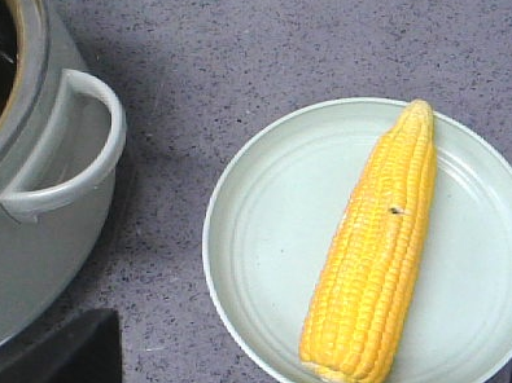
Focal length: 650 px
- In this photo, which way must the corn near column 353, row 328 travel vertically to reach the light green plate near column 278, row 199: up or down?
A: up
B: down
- A
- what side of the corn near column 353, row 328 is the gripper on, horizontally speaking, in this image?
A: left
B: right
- A
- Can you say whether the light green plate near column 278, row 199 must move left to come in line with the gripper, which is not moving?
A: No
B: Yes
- A
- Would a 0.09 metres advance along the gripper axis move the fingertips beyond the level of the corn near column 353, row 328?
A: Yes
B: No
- B
